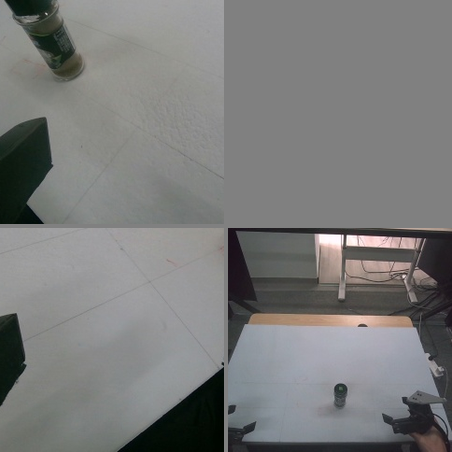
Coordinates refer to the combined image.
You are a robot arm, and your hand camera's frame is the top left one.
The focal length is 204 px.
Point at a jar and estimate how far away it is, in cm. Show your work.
Position in the image: (52, 39)
Edges: (31, 42), (65, 27)
Apparent size = sqrt((65 - 31)**2 + (42 - 27)**2) = 37 px
True size ~ 3.6 cm
Depth = focal length * true size / apparent size = 204 * 3.6 / 37 = 19.8 cm
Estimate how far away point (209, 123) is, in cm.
18.1
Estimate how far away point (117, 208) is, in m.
0.156
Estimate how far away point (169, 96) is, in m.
0.203
